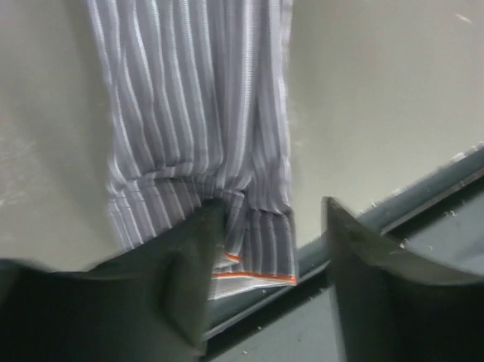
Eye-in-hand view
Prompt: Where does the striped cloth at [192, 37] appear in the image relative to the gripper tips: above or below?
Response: above

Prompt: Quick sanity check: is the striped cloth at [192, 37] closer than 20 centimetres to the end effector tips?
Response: yes

